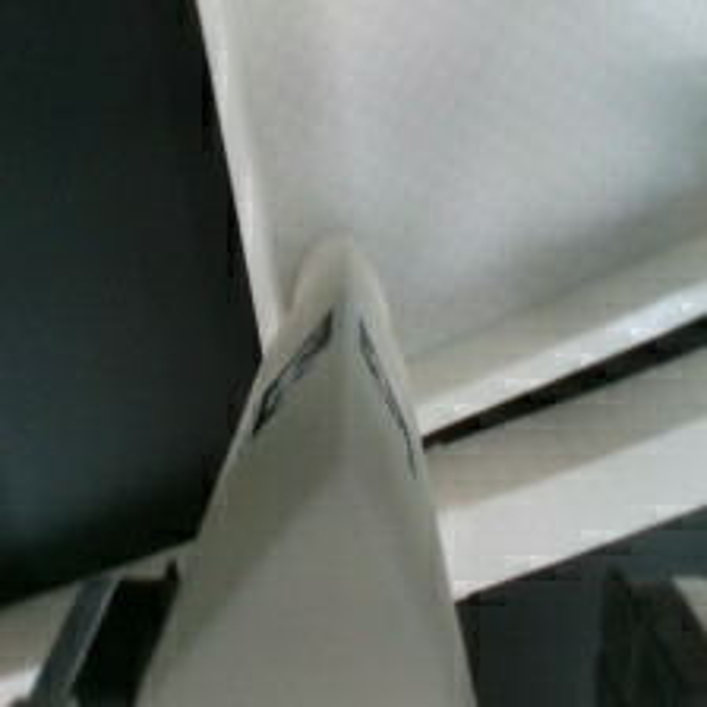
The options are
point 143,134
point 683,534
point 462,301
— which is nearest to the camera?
point 143,134

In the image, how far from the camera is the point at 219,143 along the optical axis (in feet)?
0.586

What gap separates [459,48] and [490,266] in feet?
0.157

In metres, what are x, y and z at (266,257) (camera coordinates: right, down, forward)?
(-0.030, -0.016, 0.160)

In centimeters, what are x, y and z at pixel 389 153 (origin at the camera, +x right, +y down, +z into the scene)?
(1.2, -4.0, 18.4)

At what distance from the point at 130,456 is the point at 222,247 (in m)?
0.060

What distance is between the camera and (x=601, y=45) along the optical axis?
0.604 ft

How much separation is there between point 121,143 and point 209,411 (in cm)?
6.3

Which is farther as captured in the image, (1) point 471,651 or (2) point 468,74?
(1) point 471,651

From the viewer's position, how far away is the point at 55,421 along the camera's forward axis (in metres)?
0.191

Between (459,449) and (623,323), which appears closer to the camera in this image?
(623,323)

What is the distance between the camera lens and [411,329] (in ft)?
0.644

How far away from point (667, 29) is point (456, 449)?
0.388 feet

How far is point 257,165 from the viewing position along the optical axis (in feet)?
0.577

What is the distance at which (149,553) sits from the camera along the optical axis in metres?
0.205

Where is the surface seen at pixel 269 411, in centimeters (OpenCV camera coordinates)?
(-1.6, 0.6, 8.8)

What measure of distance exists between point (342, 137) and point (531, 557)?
0.111 m

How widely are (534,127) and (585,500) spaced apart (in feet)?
0.261

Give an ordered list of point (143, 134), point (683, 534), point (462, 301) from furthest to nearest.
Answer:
point (683, 534) > point (462, 301) > point (143, 134)

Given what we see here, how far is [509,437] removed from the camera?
20.2cm

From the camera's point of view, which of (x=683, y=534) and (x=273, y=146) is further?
(x=683, y=534)

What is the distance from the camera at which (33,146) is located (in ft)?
0.569

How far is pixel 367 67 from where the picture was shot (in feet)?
0.583
